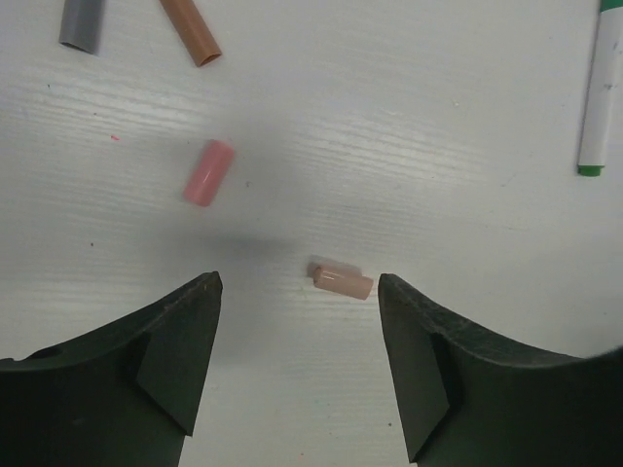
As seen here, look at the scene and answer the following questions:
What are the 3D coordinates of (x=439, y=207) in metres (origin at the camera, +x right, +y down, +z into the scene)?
(0.070, -0.018, 0.214)

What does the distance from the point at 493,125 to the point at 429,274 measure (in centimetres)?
9.1

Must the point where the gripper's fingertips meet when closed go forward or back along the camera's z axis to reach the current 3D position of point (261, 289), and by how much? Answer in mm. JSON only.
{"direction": "forward", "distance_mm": 50}

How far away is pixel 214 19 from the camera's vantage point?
0.166 meters

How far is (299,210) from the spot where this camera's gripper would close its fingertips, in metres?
0.055

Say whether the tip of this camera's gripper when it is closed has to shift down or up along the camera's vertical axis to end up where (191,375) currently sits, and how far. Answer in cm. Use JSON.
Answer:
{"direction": "down", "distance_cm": 2.5}

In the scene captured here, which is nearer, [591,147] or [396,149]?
[396,149]

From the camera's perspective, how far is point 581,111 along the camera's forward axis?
22.2 cm

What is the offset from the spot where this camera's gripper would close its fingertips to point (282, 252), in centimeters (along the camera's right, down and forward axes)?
(-1.0, -0.9, 4.8)

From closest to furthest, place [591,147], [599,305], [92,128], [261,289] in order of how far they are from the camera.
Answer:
[92,128]
[261,289]
[591,147]
[599,305]

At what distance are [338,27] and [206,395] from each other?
0.199 metres

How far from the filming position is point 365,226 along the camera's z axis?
0.674 feet

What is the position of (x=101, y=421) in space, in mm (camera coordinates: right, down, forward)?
(-38, 33, 67)

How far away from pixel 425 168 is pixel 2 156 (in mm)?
197

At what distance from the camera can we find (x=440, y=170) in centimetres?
20.9

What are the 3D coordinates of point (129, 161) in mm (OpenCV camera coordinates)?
(-83, -35, 171)

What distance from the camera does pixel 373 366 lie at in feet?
0.745

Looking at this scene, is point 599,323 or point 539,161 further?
point 599,323

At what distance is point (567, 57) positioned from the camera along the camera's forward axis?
212mm

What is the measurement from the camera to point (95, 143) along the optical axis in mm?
165

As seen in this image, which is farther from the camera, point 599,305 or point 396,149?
point 599,305

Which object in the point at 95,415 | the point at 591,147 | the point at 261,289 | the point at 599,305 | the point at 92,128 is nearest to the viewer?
the point at 95,415

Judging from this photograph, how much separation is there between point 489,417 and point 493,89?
0.195 meters

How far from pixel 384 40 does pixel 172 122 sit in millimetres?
109

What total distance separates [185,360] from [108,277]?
9.4 centimetres

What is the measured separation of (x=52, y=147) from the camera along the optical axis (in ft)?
0.531

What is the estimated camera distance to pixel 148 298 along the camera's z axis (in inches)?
7.33
